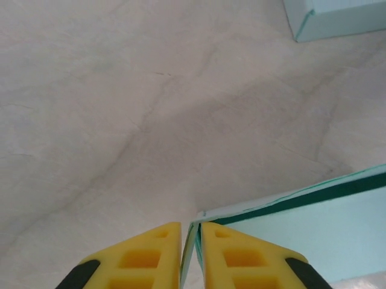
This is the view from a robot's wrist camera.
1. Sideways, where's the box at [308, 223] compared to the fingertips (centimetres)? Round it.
That's 6 centimetres right.
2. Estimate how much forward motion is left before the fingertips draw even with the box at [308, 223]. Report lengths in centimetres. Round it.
I'd say 2 centimetres.
